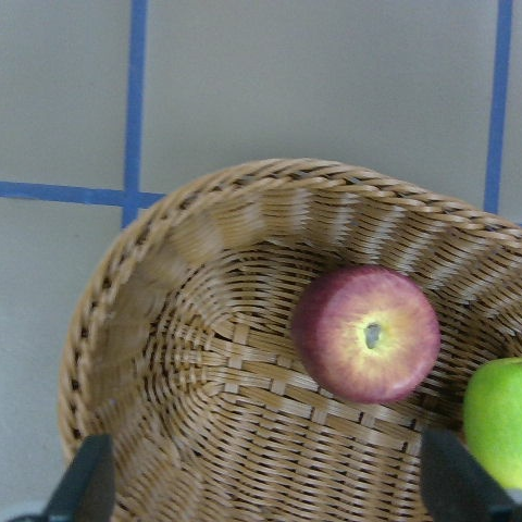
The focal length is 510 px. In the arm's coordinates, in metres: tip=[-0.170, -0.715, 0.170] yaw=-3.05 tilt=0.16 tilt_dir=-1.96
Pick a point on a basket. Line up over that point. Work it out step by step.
Basket: pixel (182, 364)
Spot straight below the gripper: (230, 368)
Offset right in the image: about -0.029 m
Offset up in the image: about 0.003 m
Image right, in the arm's axes = (cos(yaw), sin(yaw)) = (cos(-3.05), sin(-3.05)) = (-0.996, -0.091)
Image up, in the arm's axes = (-sin(yaw), cos(yaw)) = (0.091, -0.996)
Move = offset right * image right + offset up * image up = -0.029 * (-0.996, -0.091) + 0.003 * (0.091, -0.996) = (0.029, 0.000) m
Target = tip + move = (-0.170, -0.715) + (0.029, 0.000) = (-0.141, -0.715) m
Distance to move = sqrt(0.029^2 + 0.000^2) = 0.029 m
Lined up before moving (within 0.02 m)? 0.029 >= 0.02, so no
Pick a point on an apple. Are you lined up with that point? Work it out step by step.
Apple: pixel (365, 323)
Spot straight below the gripper: (230, 368)
Offset right in the image: about 0.064 m
Offset up in the image: about 0.030 m
Image right, in the arm's axes = (cos(yaw), sin(yaw)) = (cos(-3.05), sin(-3.05)) = (-0.996, -0.091)
Image up, in the arm's axes = (-sin(yaw), cos(yaw)) = (0.091, -0.996)
Move = offset right * image right + offset up * image up = 0.064 * (-0.996, -0.091) + 0.030 * (0.091, -0.996) = (-0.061, -0.036) m
Target = tip + move = (-0.170, -0.715) + (-0.061, -0.036) = (-0.231, -0.751) m
Distance to move = sqrt((-0.061)^2 + (-0.036)^2) = 0.071 m
Lined up (within 0.02 m)? 0.071 >= 0.02, so no
